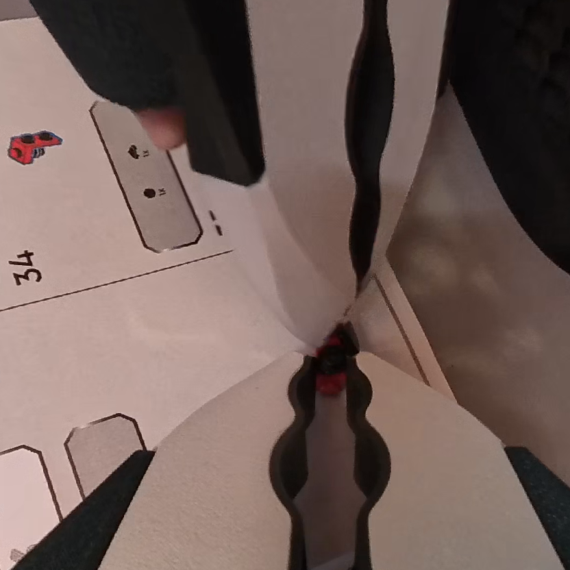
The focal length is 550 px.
Prompt: Tell which is farther away: the spot at pixel <345, 497> or the instruction sheet seen at <44, 251>.
Response: I think the instruction sheet seen at <44, 251>.

Prompt: From this vantage point, how far off is the spot at pixel <423, 392>?
Response: 0.106 m from the camera.

Prompt: How do the spot at pixel <377, 63> and the spot at pixel <553, 457> compare, which is closer to the camera?
Response: It looks like the spot at pixel <377, 63> is nearer.

Prompt: Find the depth of the spot at pixel <377, 43>.
Response: Somewhere near 0.114 m.

Prompt: Kindly provide the distance between the instruction sheet seen at <44, 251> and the spot at pixel <166, 370>.
Response: ~0.047 m

Prompt: does the camera sit more than 0.35 m from the spot at pixel <132, 210>
(yes/no)
Response: no

